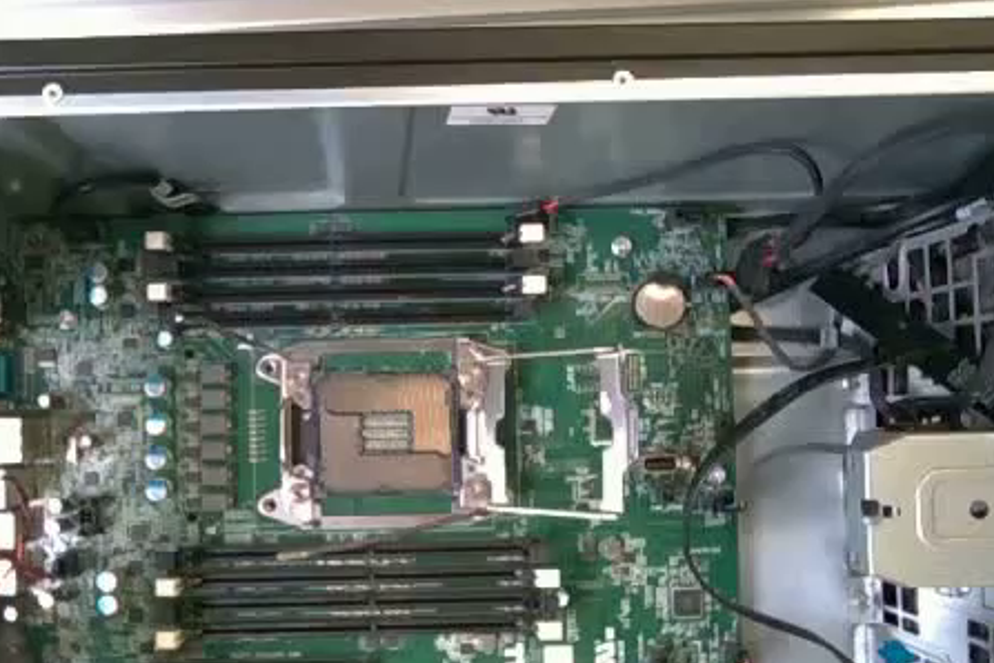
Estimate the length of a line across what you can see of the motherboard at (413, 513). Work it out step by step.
Real span ≈ 26.8 cm
Opposite edges: (19, 543), (680, 493)
Span in pixels = sqrt((680 - 19)^2 + (543 - 493)^2) = 663 px
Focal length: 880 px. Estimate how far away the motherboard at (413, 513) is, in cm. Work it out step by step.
Depth = focal length * real span / span in pixels = 880 * 26.8 / 663 = 35.6 cm
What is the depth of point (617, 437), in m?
0.308
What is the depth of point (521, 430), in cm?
35.9
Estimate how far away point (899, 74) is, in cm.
20.9
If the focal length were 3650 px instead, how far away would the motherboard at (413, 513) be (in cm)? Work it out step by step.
Depth = focal length * real span / span in pixels = 3650 * 26.8 / 663 = 147.5 cm
